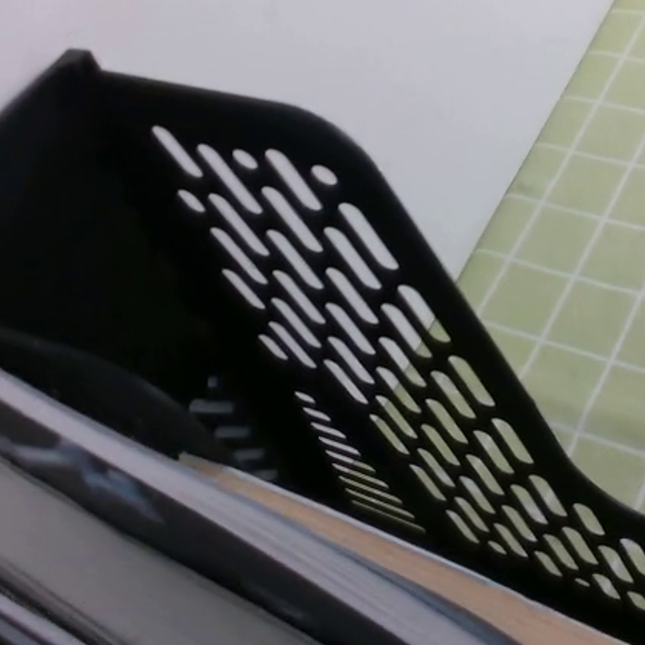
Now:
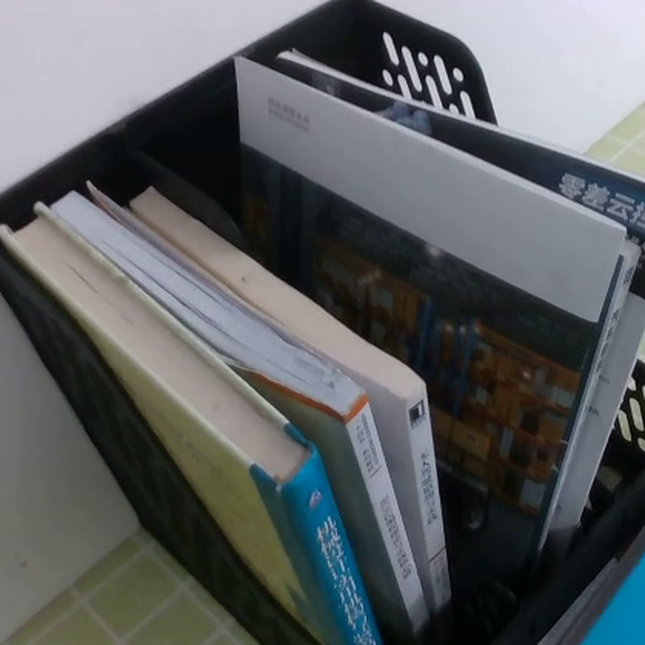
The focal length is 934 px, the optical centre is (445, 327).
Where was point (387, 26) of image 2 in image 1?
[157, 115]
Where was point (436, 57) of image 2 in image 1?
[270, 153]
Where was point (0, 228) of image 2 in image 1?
out of view
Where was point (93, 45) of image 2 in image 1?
out of view
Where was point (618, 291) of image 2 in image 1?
out of view
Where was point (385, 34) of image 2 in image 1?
[159, 129]
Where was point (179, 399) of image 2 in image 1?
out of view
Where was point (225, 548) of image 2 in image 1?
out of view
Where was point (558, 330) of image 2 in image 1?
out of view
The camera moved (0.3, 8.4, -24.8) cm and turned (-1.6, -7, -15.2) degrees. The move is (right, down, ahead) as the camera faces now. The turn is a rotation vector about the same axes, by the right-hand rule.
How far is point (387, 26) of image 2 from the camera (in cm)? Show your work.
Same point in image 1: (157, 115)
Lens distortion: small
With the camera's turn undone = (157, 115) rotated by (1.6, 7, 15.2) degrees = (342, 41)
Shift in x = 342 - 387 = -45 px
Pixels from centre = 342 - 445 = -103 px
Depth = (focal length * move right - pixels from centre * move ahead) / shift = (934 * 0.3 - (-103) * (-24.8)) / (-45) = (280.2 - 2554.4) / (-45) = -2274.2 / (-45) = 50.5 cm
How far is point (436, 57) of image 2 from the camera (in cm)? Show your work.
Same point in image 1: (270, 153)
Lens distortion: small
With the camera's turn undone = (270, 153) rotated by (1.6, 7, 15.2) degrees = (439, 104)
Shift in y = 104 - 57 = 47 px
Pixels from centre = 104 - 327 = -223 px
Depth = (focal length * move down - pixels from centre * move ahead) / shift = (934 * 8.4 - (-223) * (-24.8)) / 47 = (7845.6 - 5530.4) / 47 = 2315.2 / 47 = 49.3 cm
